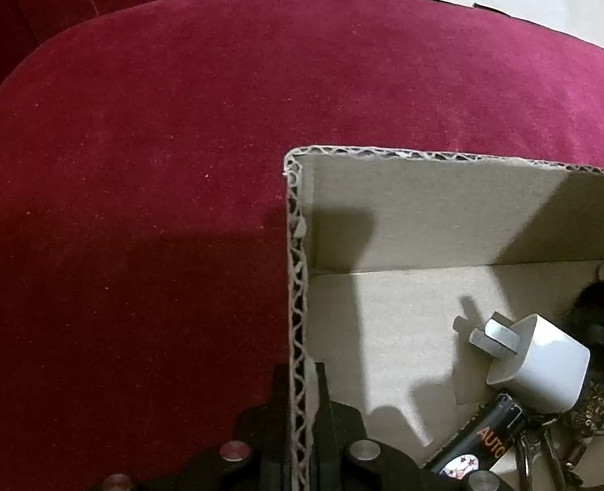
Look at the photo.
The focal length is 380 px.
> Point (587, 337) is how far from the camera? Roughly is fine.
0.12 meters
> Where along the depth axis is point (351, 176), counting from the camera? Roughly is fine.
0.10 meters
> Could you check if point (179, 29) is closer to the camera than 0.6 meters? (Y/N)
Y
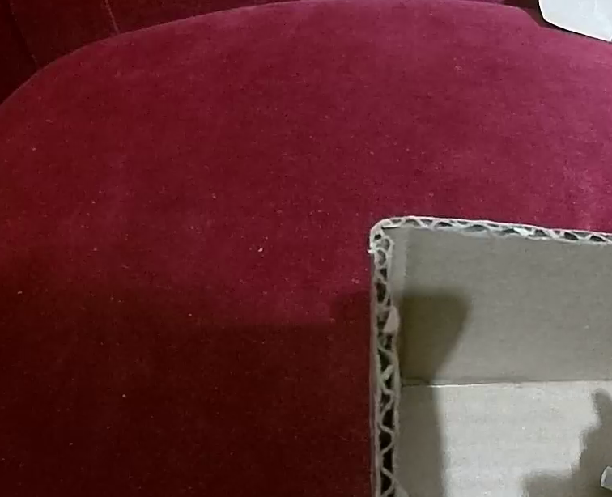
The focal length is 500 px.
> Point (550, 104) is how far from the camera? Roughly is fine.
0.23 meters
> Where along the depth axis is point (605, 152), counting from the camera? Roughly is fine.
0.20 meters
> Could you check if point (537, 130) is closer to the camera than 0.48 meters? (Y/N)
Y
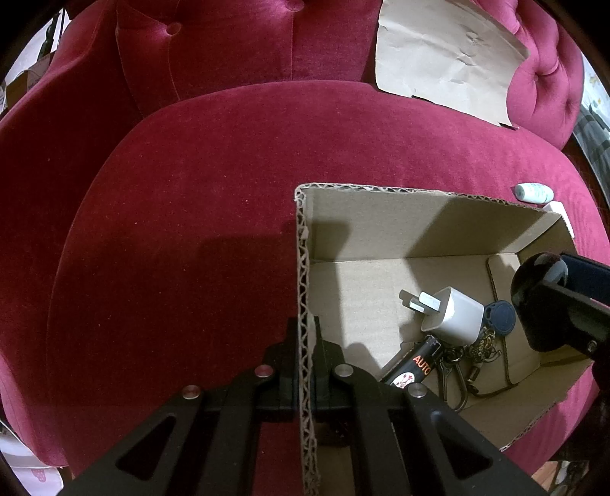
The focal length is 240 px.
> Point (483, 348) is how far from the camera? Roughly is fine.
0.10 meters
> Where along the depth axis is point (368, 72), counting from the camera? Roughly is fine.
0.26 meters
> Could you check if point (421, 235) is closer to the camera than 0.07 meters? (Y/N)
N
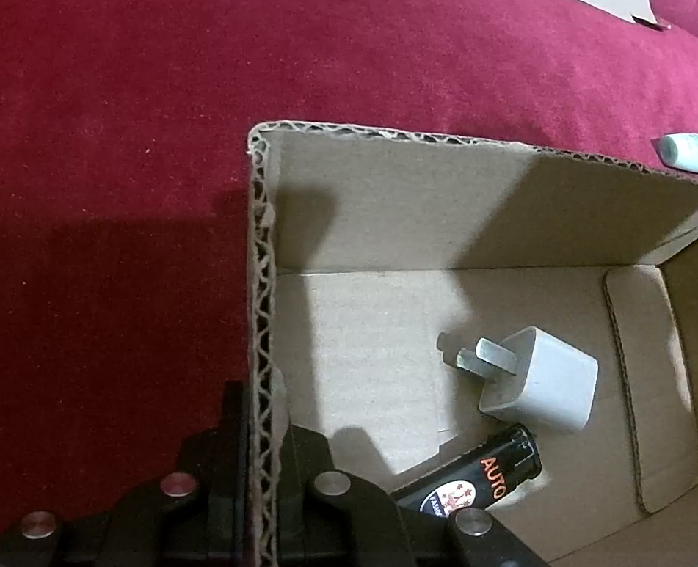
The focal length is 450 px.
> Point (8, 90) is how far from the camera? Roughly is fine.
0.15 meters
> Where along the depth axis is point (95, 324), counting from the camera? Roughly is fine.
0.13 meters
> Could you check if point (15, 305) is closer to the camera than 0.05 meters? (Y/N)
N
